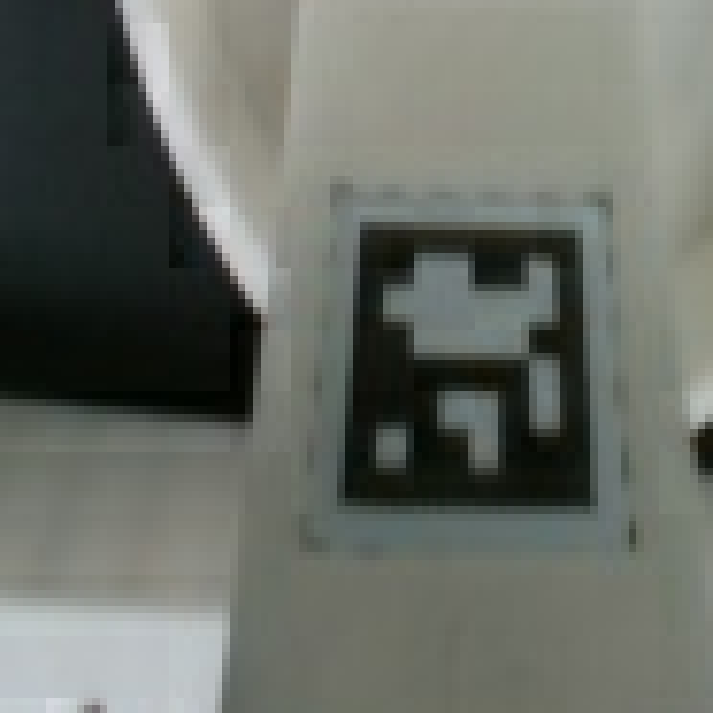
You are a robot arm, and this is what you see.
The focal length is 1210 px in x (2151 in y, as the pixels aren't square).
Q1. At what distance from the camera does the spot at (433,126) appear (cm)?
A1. 11.6cm from the camera.

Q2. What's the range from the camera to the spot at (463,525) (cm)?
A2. It's 9.4cm away.

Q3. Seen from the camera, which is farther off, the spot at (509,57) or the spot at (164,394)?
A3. Probably the spot at (164,394).

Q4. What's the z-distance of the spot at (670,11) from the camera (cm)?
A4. Roughly 15.4cm.

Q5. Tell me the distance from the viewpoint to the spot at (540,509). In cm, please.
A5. It's about 9.4cm away.

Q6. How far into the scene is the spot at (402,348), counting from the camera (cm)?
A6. Its depth is about 10.3cm.

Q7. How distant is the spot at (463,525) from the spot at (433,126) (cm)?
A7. Best guess: 2.9cm.

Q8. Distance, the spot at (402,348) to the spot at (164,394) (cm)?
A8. 8.1cm or so.

